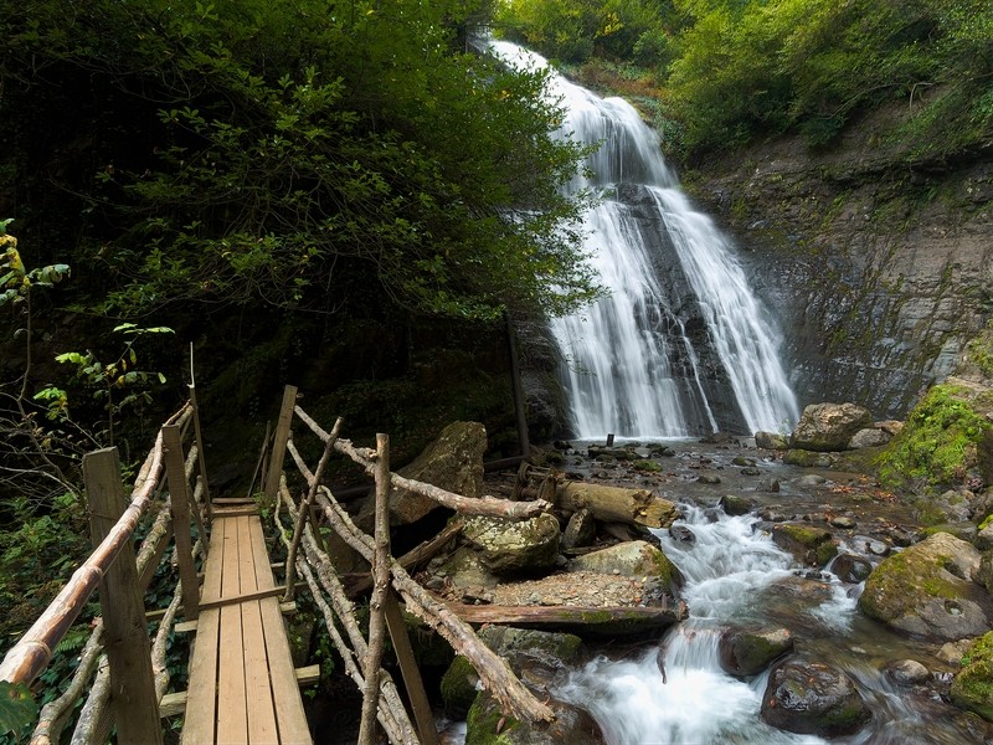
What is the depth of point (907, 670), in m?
3.889
